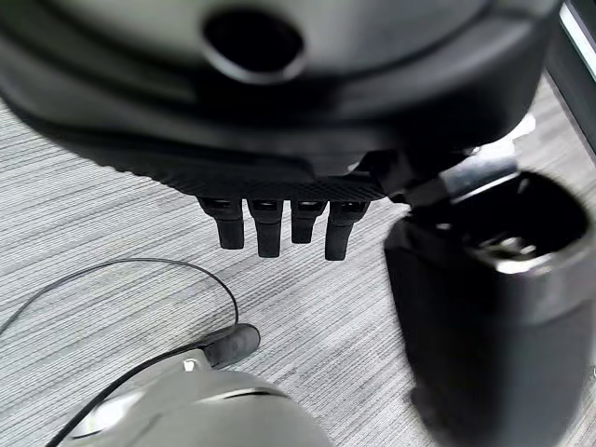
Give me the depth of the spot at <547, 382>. Estimated at 8.7cm.
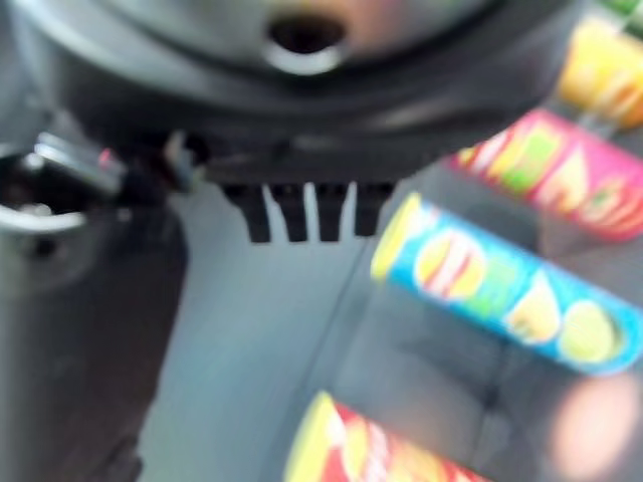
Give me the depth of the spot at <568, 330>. Estimated at 23.0cm.
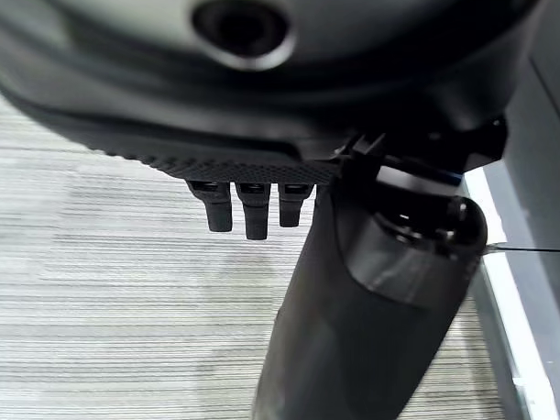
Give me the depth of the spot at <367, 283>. Estimated at 7.4cm.
